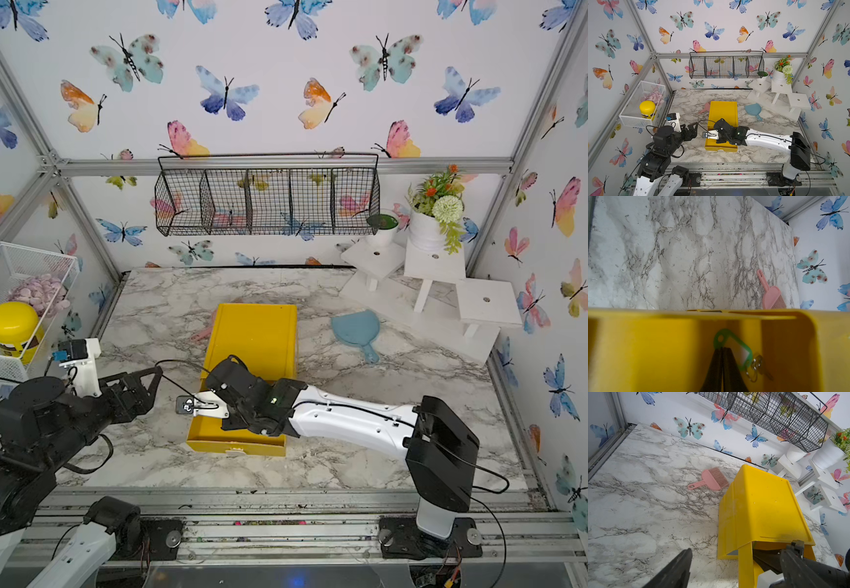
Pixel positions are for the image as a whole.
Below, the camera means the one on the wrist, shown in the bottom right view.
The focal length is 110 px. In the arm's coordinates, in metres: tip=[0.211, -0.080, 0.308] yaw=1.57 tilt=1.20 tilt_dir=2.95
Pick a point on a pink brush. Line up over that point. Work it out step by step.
Pink brush: at (711, 479)
Where the gripper would land: (688, 577)
Offset right in the picture ~ 0.014 m
Offset up in the picture ~ 0.343 m
Picture right, in the arm's axes = (cos(yaw), sin(yaw)) = (cos(1.57), sin(1.57)) = (0.001, 1.000)
Picture up, in the arm's axes = (-sin(yaw), cos(yaw)) = (-1.000, 0.001)
Move = offset right * picture right + offset up * picture up = 0.014 * (0.001, 1.000) + 0.343 * (-1.000, 0.001) = (-0.343, 0.014) m
Target = tip + move = (0.211, -0.080) + (-0.343, 0.014) = (-0.132, -0.066) m
Length of the move = sqrt((-0.343)**2 + 0.014**2) = 0.343 m
Lined up before moving (within 0.02 m)? 0.343 >= 0.02, so no
